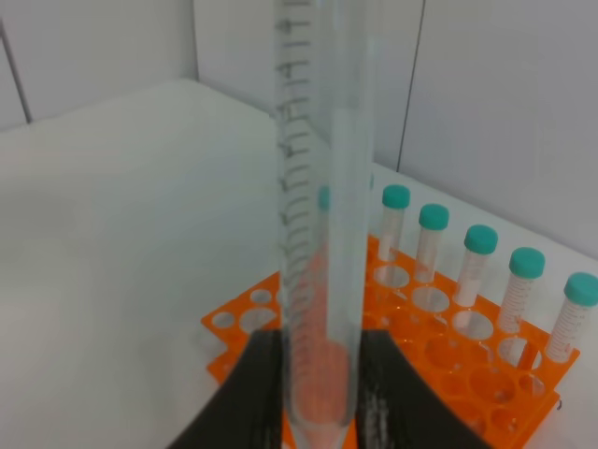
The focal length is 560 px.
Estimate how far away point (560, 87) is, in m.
0.50
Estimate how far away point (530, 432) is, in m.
0.11
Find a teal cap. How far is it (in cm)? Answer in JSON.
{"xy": [528, 262], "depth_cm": 35.6}
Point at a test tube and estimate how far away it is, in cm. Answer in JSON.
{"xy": [582, 284], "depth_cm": 34.0}
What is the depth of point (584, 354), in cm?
45.6
